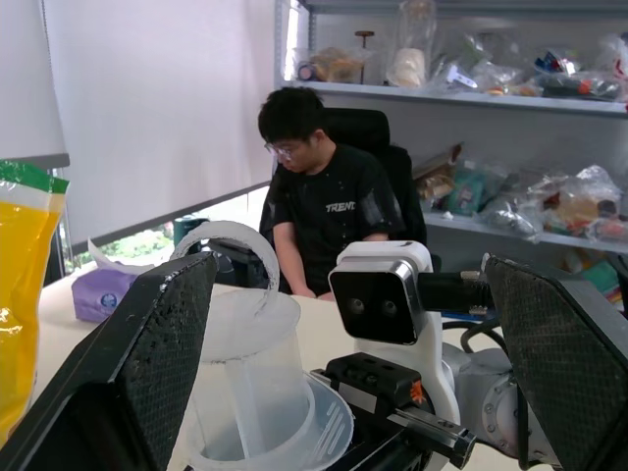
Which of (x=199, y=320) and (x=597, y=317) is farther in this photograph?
(x=199, y=320)

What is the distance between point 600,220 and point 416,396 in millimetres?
1424

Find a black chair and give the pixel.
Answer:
(368, 132)

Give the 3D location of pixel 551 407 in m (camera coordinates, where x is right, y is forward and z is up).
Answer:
(0.046, 0.074, -0.032)

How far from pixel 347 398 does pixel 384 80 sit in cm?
142.8

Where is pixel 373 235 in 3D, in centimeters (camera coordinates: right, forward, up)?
(17.8, 114.5, 1.4)

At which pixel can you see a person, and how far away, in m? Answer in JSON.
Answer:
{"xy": [324, 211], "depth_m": 1.171}

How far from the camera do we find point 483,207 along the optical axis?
4.813 ft

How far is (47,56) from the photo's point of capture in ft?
2.615

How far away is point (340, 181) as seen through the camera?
1.170m

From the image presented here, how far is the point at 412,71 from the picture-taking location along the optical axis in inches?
52.49

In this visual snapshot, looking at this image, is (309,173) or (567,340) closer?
(567,340)

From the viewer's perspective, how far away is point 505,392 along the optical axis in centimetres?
23.5

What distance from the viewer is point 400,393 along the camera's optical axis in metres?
0.165

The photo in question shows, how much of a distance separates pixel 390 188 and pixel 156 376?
1162 millimetres

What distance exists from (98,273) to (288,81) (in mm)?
1167

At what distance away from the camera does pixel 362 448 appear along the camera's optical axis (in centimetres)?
15.3

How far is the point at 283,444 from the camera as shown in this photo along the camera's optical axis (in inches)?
5.02

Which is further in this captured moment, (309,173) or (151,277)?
(309,173)
